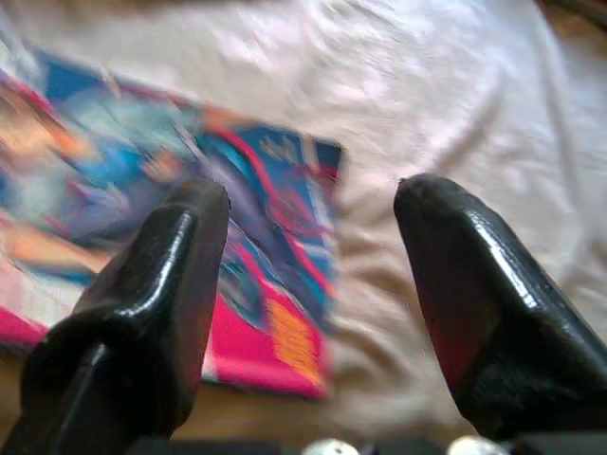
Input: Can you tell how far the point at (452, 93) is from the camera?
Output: Around 0.35 metres.
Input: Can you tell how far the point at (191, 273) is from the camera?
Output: Around 0.06 metres.
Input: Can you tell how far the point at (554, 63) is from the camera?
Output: Around 0.46 metres.
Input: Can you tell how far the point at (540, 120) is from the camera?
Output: Around 0.37 metres.
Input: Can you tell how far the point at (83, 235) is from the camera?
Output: Around 0.17 metres.
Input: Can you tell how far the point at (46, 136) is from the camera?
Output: Around 0.19 metres.
